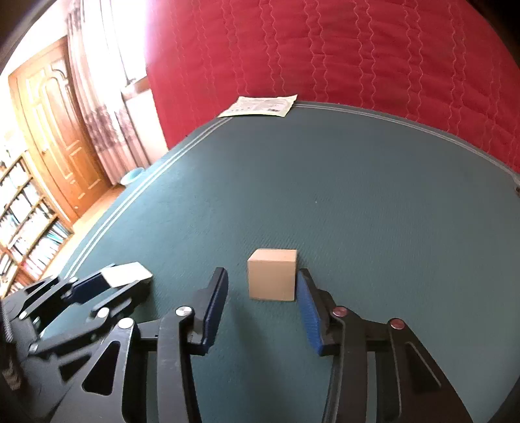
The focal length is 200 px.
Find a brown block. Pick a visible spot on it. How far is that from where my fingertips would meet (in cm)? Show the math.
Where the fingertips would meet: at (261, 275), depth: about 12.9 cm
Brown block: at (271, 269), depth: about 11.9 cm
Ahead = object depth - fingertip depth = 11.9 - 12.9 = -1.0 cm
Right of the fingertips: about 0.6 cm
Down from the fingertips: about -0.6 cm
Total distance = sqrt(ahead^2 + right^2 + down^2) = sqrt((-1.0)^2 + 0.6^2 + (-0.6)^2) = 1.3 cm
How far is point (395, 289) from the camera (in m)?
0.108
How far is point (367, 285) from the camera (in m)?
0.116
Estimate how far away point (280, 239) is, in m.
0.153
